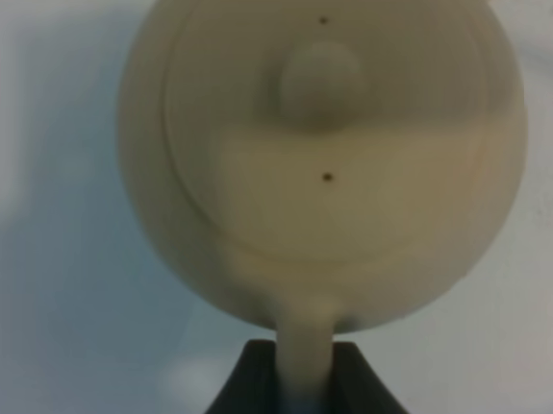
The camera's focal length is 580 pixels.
The depth of the point at (x=43, y=290) is 25.0 cm.
The picture puts the point at (x=104, y=365) at a depth of 24.6 cm.
The point at (x=171, y=403) lies at roughly 24.2 cm from the camera.
From the point at (x=520, y=261) to the point at (x=45, y=209) it is 19.1 cm.
The distance between the lens and the point at (x=45, y=209) is 24.8 cm.
The point at (x=104, y=245) and the point at (x=104, y=365) sit about 5.0 cm from each other.
The depth of the point at (x=520, y=261) is 21.8 cm.
In camera coordinates, the point at (x=104, y=245) has a depth of 24.4 cm.
